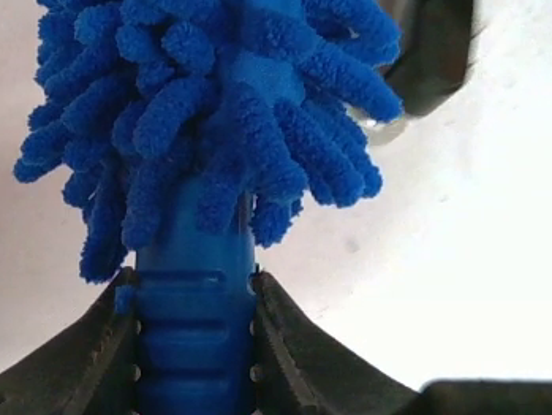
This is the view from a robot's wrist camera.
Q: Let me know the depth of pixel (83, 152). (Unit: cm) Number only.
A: 12.1
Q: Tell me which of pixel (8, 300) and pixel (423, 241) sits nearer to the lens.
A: pixel (8, 300)
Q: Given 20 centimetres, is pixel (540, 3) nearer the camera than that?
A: no
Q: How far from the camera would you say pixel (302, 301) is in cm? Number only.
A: 28.3
